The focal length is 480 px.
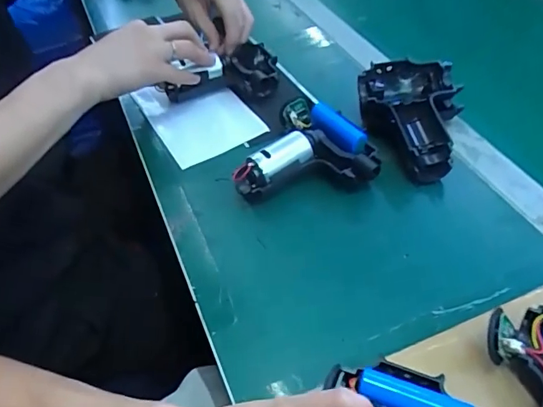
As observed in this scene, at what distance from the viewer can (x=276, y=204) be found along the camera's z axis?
46.6 centimetres

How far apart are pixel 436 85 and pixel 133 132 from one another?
35.0 cm

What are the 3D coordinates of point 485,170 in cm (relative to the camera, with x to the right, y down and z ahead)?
(21.7, -3.3, 48.9)

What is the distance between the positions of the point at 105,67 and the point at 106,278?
0.279 m

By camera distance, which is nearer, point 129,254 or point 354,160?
point 354,160

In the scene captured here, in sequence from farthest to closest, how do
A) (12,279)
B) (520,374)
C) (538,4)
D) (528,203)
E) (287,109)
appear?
(538,4), (12,279), (287,109), (528,203), (520,374)

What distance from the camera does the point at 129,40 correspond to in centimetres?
50.4

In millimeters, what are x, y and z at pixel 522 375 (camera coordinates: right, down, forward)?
(174, 120, 336)

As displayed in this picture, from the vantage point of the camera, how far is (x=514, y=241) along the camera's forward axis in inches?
16.88

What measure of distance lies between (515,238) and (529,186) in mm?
72

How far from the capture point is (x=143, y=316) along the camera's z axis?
0.641 metres

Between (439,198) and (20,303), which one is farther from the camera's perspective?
(20,303)

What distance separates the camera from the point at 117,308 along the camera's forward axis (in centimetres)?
63.3

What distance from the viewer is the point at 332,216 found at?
1.496 ft

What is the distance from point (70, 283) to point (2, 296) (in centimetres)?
7.7

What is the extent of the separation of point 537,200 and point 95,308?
1.725ft

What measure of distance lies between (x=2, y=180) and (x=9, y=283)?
0.244 metres

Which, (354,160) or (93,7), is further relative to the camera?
(93,7)

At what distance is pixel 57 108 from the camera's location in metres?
0.441

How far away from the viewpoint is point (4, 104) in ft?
1.406

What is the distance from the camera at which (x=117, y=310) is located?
2.079ft

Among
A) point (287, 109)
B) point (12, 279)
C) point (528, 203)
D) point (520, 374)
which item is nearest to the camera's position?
point (520, 374)

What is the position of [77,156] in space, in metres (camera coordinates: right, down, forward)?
(-0.258, -0.063, 0.643)
